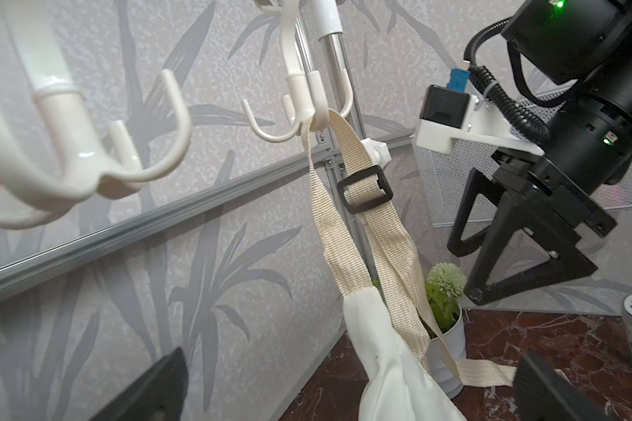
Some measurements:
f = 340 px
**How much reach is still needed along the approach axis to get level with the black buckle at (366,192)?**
Looking down the gripper's axis, the fingertips are behind the black buckle at (366,192) by 155 millimeters.

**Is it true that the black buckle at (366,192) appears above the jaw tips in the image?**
Yes.

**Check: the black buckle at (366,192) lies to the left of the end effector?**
no

